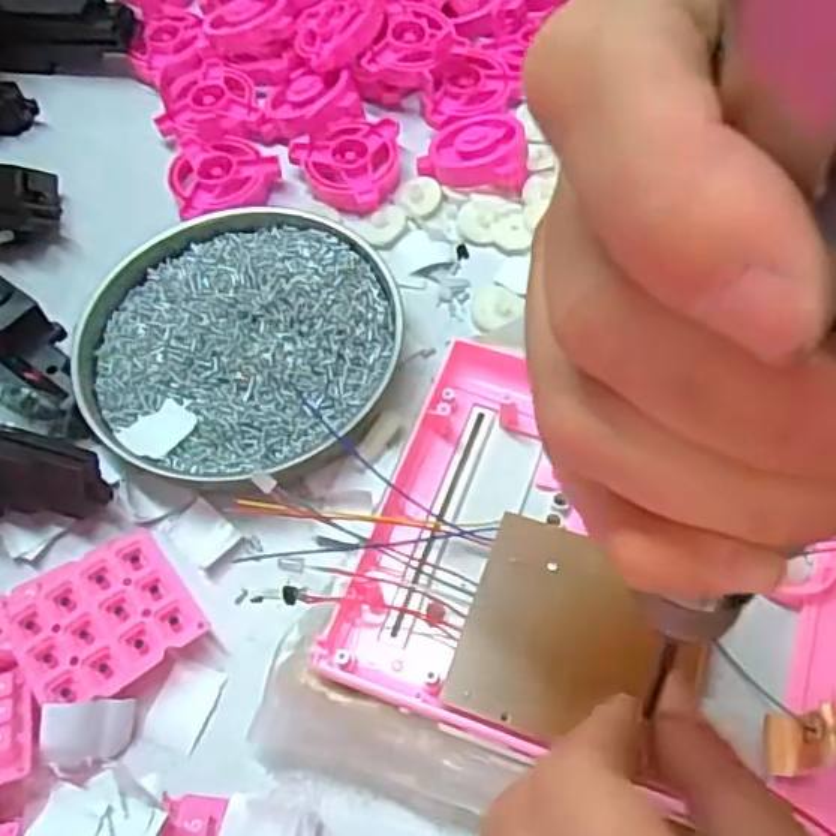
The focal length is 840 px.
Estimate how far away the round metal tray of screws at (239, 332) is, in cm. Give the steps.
Endpoints: (72, 346), (402, 346)
Real size ≈ 14.3 cm
Size in pixels = 402 − 72 = 330 px
Distance from the camera = focal length × real size ÷ size in pixels = 840 × 14.3 ÷ 330 = 36.4 cm
